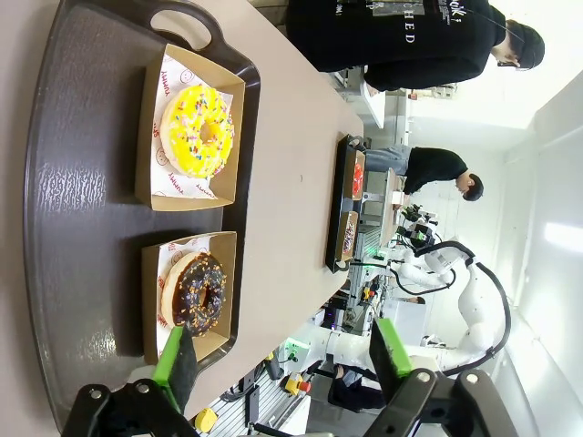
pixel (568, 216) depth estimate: 2.40 metres
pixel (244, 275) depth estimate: 0.50 metres
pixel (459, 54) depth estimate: 0.73 metres
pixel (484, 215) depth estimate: 4.38 metres
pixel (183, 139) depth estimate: 0.28 metres
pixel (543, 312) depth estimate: 2.61 metres
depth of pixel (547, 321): 2.49 metres
